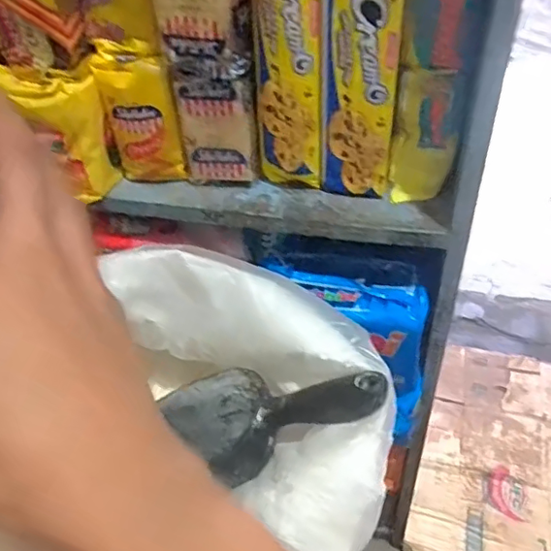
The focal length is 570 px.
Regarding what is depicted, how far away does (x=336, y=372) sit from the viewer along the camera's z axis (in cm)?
40.5

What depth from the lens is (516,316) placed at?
127.6 centimetres

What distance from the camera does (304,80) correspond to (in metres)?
0.462

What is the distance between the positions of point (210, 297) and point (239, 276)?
0.032 m

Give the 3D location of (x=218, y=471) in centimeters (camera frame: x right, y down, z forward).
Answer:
(-4.1, 14.2, 39.5)

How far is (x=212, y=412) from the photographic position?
494 mm

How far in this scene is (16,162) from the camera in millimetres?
195

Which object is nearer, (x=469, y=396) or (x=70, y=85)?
(x=70, y=85)

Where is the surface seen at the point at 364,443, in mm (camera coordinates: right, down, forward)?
(58, 109, 356)

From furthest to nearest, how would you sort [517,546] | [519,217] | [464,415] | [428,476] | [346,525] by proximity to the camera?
[519,217]
[464,415]
[428,476]
[517,546]
[346,525]

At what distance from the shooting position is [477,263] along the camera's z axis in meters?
1.656

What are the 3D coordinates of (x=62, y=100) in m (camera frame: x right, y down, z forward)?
(-0.168, -0.136, 0.466)

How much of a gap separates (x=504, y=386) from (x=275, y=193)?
0.804 metres

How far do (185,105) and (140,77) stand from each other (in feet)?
0.134

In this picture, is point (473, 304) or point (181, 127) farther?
point (473, 304)

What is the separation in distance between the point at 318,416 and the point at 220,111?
0.264 m

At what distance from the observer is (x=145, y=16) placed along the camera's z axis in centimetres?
44.9

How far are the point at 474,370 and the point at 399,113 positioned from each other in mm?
801

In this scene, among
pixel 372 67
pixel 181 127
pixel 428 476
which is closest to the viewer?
pixel 372 67

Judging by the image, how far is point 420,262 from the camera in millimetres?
538

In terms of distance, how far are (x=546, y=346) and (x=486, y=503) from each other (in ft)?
1.470

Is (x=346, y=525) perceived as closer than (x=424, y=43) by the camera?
Yes

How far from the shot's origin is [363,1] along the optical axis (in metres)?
0.410
